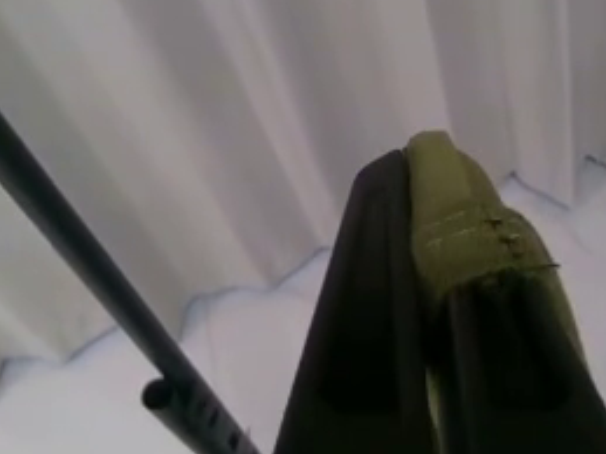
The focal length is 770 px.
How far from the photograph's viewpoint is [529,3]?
110.1 cm

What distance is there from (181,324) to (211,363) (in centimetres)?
11.2

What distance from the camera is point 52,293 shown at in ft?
4.60

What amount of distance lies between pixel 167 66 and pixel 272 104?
17.1cm

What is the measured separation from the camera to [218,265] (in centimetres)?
145.8

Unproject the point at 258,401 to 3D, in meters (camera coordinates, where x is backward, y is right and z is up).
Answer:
(-1.368, -0.074, -0.307)

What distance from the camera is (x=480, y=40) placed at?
1161 mm

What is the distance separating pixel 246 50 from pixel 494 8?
38.1cm

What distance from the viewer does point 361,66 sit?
116.8 centimetres

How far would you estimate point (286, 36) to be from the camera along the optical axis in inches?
41.72

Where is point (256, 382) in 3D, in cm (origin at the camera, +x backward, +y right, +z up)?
(-139.1, -8.0, -27.9)

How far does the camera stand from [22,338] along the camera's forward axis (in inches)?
58.02

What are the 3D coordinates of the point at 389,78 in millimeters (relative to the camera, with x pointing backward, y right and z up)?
(-1189, 140, 236)

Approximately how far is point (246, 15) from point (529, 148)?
614mm

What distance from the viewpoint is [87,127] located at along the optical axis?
1.16m

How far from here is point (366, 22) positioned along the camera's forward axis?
1.11 meters

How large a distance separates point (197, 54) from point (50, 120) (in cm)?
23.7
